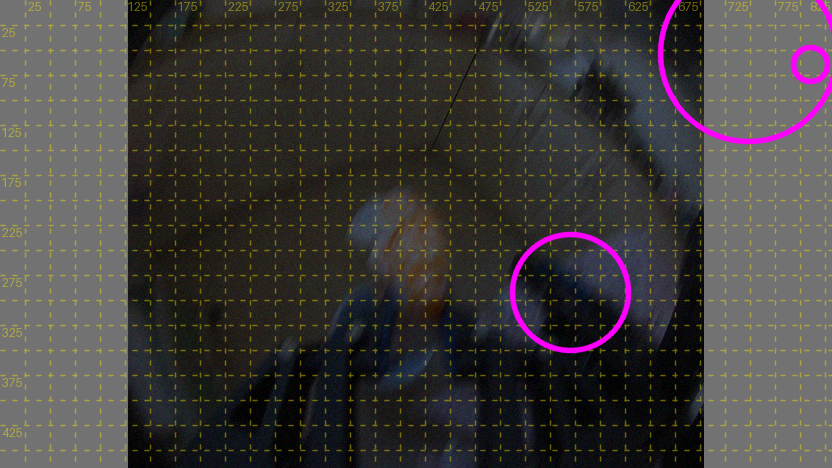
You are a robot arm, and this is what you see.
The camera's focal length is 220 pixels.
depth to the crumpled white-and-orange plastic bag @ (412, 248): 12.1cm
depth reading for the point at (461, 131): 114.1cm
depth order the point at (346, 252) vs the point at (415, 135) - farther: the point at (415, 135)
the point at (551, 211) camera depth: 93.2cm
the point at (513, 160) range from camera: 98.2cm
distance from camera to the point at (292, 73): 46.9cm
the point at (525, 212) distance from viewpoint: 105.3cm
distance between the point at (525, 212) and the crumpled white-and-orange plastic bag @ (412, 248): 109.8cm
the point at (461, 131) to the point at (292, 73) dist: 92.8cm
